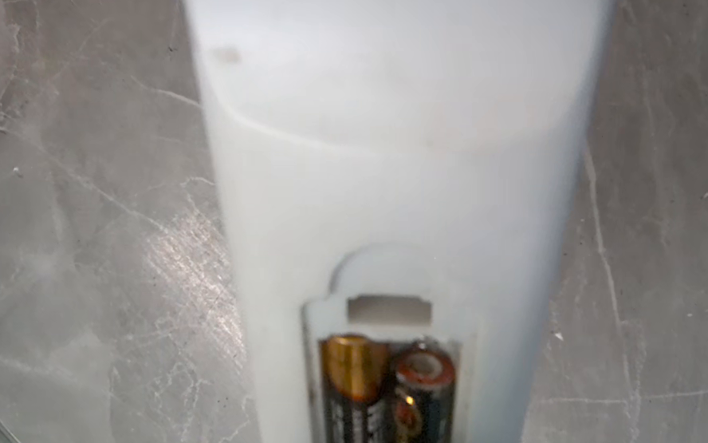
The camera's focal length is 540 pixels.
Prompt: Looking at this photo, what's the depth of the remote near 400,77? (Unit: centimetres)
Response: 5.9 cm from the camera.

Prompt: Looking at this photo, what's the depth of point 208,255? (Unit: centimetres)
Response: 22.0 cm from the camera.

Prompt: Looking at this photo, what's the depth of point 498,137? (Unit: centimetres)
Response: 6.2 cm from the camera.

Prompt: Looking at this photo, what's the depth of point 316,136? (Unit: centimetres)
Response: 6.4 cm from the camera.

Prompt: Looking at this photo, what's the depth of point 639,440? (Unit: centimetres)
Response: 20.0 cm from the camera.

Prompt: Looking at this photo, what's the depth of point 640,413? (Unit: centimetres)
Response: 19.9 cm from the camera.

